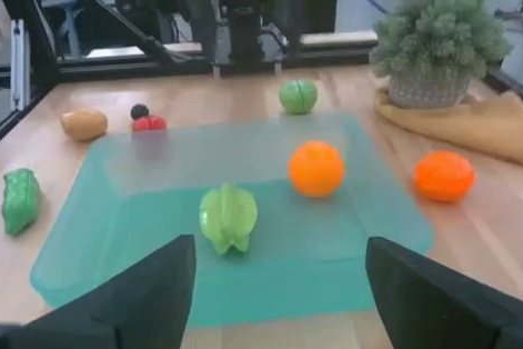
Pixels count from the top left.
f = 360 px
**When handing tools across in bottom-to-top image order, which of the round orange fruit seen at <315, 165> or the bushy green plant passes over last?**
the bushy green plant

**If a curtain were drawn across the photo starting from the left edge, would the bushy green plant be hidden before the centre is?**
no

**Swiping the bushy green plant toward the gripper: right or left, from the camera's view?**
left

